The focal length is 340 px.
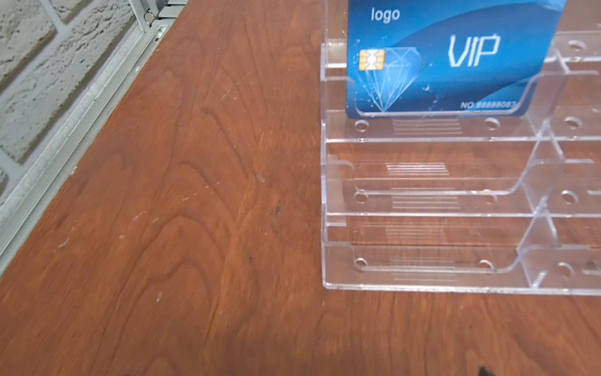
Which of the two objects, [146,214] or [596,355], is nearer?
[596,355]

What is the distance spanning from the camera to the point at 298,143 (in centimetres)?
23.7

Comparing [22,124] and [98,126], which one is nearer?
[22,124]

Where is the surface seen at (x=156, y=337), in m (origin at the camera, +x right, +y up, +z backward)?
(-0.071, -0.069, -0.167)

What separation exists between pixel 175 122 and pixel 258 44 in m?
0.11

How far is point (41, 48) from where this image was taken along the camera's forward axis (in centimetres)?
27.5

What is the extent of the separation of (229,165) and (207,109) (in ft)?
0.21

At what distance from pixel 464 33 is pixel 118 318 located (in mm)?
217

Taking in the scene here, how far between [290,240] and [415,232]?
70 mm

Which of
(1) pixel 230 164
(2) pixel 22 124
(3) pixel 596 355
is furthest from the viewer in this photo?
(2) pixel 22 124

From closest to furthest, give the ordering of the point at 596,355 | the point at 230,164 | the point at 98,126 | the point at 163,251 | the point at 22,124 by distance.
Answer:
the point at 596,355 → the point at 163,251 → the point at 230,164 → the point at 22,124 → the point at 98,126

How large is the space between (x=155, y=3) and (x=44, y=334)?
35.7 centimetres

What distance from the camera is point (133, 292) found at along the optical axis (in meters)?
0.18

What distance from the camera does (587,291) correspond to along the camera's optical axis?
158 millimetres

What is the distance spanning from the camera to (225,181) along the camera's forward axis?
0.22m

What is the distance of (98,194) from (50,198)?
0.193 feet

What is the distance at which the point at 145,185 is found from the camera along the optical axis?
0.761ft

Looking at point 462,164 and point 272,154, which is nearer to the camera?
point 462,164

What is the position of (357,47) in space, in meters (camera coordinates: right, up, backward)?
(0.029, 0.066, -0.171)

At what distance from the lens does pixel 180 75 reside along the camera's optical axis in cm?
30.7

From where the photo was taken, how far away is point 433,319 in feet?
0.52

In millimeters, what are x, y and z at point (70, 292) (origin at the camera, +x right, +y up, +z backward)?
(-128, -55, -189)

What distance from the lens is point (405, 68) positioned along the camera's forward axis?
6.74 inches
